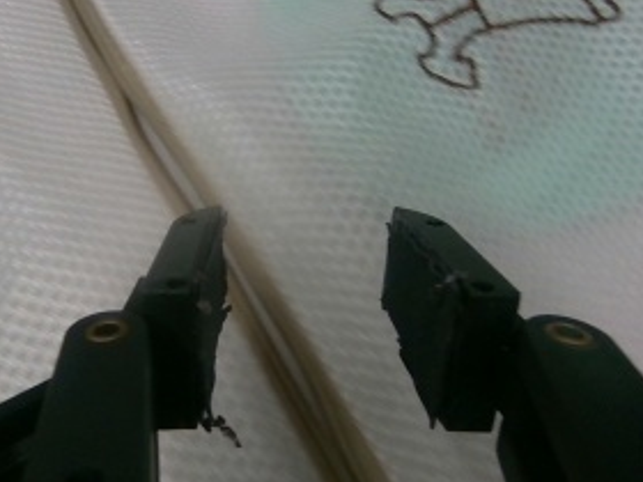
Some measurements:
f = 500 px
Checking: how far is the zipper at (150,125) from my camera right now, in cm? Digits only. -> 15.7
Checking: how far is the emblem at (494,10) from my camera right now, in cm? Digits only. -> 17.1
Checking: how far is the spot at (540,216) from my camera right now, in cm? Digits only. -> 15.7
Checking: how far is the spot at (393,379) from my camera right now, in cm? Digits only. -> 13.0
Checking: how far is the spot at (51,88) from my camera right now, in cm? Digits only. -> 16.2
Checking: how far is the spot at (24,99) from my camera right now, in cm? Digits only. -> 15.9
